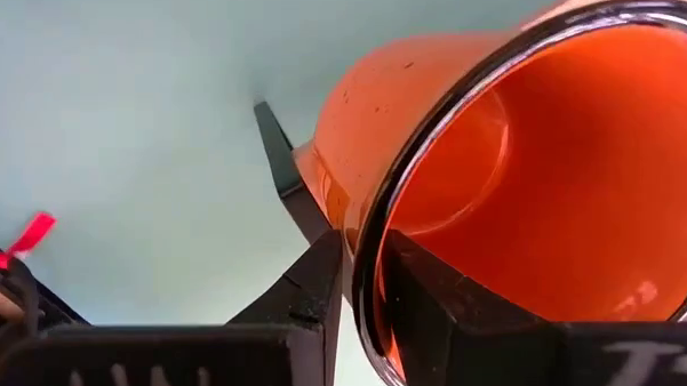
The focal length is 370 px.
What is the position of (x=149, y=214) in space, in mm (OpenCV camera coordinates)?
(-163, 18, 308)

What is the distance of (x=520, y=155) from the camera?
15.5cm

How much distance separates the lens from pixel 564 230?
141mm

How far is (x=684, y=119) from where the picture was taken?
0.111 m

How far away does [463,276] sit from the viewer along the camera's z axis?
0.077 meters

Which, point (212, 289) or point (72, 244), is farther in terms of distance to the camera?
point (212, 289)

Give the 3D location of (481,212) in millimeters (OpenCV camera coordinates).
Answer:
(59, 8, 161)

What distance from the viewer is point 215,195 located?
1.041ft

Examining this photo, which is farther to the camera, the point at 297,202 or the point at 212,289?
the point at 212,289

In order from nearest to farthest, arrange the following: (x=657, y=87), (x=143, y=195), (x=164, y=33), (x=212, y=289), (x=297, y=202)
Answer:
(x=657, y=87) < (x=297, y=202) < (x=164, y=33) < (x=143, y=195) < (x=212, y=289)

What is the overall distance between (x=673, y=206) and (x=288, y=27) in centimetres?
25.5

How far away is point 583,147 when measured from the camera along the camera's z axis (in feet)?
0.447

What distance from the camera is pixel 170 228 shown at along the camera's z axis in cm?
31.7

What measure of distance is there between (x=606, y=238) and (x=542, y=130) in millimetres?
45

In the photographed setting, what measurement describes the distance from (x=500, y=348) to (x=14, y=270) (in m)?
0.358

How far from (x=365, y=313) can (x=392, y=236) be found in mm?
22

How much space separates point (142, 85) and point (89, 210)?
11.2 cm

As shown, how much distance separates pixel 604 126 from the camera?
0.128 metres

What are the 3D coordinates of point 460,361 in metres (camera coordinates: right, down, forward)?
(0.018, 0.027, 0.059)

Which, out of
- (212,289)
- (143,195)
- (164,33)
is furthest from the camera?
(212,289)

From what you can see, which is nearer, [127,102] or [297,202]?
[297,202]

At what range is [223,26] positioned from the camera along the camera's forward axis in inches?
10.67

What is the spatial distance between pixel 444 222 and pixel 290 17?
20.5 centimetres
